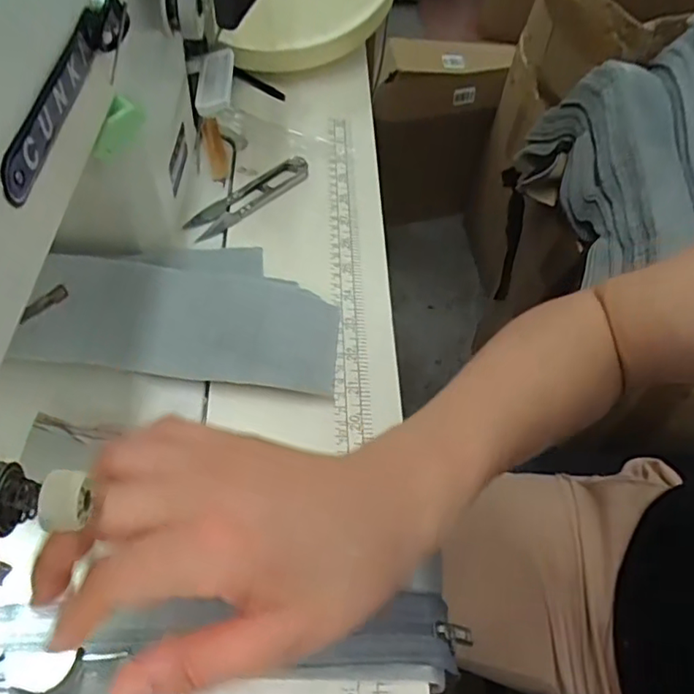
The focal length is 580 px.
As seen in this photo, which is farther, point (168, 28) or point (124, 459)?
point (168, 28)

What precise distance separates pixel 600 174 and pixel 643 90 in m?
0.12

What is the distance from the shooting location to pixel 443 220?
1.41 m

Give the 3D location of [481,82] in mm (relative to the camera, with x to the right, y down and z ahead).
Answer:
(254, -502, 1098)

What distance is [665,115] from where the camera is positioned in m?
0.73

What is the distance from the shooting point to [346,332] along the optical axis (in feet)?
1.30

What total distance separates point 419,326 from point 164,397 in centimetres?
89.1

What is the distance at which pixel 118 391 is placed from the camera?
0.35 metres

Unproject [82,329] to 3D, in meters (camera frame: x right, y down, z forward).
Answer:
(-0.162, -0.011, 0.354)

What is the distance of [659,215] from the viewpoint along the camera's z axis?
2.193ft

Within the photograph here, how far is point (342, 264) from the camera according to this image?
0.43 m

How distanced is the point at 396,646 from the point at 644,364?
8.09 inches

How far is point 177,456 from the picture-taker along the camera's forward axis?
236mm

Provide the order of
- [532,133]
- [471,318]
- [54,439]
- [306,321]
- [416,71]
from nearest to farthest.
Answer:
1. [54,439]
2. [306,321]
3. [532,133]
4. [416,71]
5. [471,318]

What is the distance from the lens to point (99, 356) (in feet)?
1.14

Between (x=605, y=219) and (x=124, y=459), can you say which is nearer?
(x=124, y=459)

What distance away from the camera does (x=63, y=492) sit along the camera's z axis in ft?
0.63

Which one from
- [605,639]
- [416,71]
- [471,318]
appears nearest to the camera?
[605,639]

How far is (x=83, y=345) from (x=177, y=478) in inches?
6.47

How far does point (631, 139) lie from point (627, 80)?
7.9cm

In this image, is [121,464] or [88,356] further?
[88,356]

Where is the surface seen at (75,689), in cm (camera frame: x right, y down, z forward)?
(-12.0, 15.1, 25.5)

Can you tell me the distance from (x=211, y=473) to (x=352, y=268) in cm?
23.6
